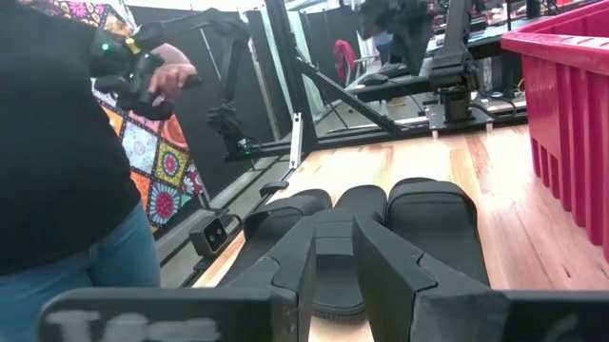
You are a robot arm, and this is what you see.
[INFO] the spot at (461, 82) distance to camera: 25 inches
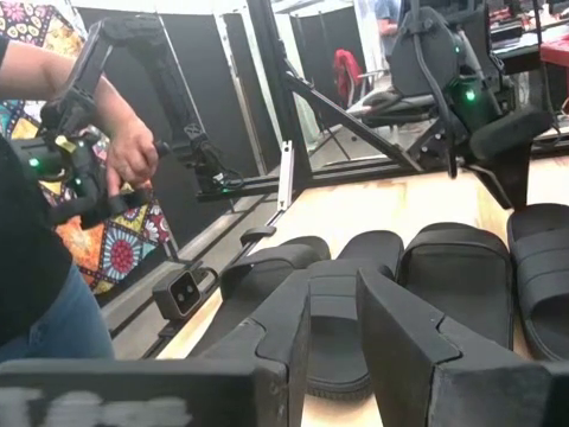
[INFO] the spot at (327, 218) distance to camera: 25 inches
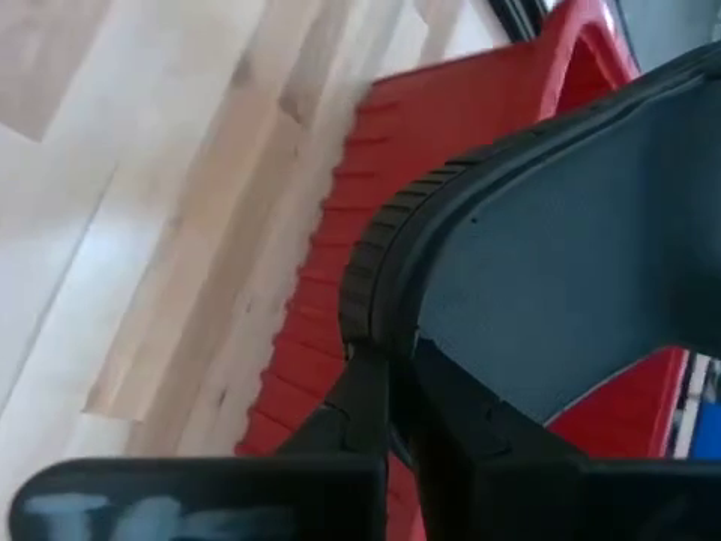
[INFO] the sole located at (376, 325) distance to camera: 4 inches
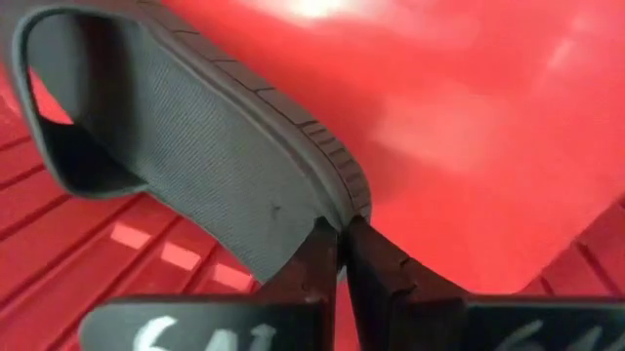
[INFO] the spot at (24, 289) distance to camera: 5 inches
